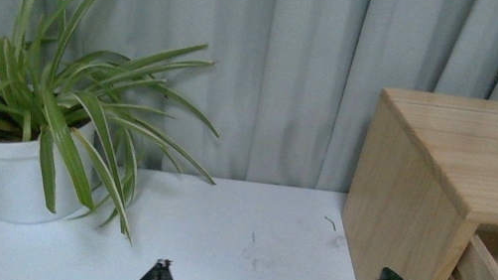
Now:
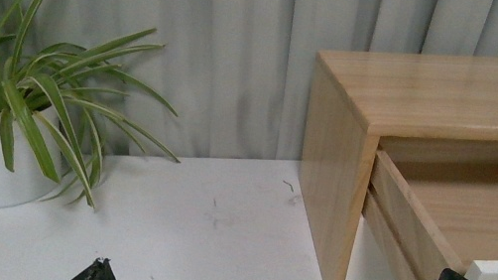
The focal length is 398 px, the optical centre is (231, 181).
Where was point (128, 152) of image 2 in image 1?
[160, 167]
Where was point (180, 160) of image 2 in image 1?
[215, 181]
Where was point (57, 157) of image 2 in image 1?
[89, 173]
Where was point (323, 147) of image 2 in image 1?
[386, 200]
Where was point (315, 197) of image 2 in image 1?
[368, 248]
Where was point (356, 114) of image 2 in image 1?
[447, 188]
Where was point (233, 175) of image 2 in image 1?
[271, 203]
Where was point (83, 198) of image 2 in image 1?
[115, 221]
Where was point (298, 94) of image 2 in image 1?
[351, 128]
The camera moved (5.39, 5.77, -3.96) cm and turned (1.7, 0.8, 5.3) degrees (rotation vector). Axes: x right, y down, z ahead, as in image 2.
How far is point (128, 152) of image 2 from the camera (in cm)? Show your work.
In image 1: (160, 167)
Lens distortion: small
Without the rotation = (160, 167) rotated by (-1.7, -0.8, -5.3) degrees = (154, 186)
Shift in y = 186 - 152 = 34 px
Pixels from centre = 186 - 181 = 5 px
Depth = (focal length × move down - pixels from centre × move ahead) / shift = (398 × 5.77 - 5 × (-3.96)) / 34 = (2296.46 - (-19.8)) / 34 = 2316.26 / 34 = 68.1 cm
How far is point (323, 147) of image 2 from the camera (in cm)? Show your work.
In image 1: (386, 200)
Lens distortion: small
Without the rotation = (386, 200) rotated by (-1.7, -0.8, -5.3) degrees = (381, 198)
Shift in x = 381 - 323 = 58 px
Pixels from centre = 381 - 231 = 150 px
Depth = (focal length × move right - pixels from centre × move ahead) / shift = (398 × 5.39 - 150 × (-3.96)) / 58 = (2145.22 - (-594)) / 58 = 2739.22 / 58 = 47.2 cm
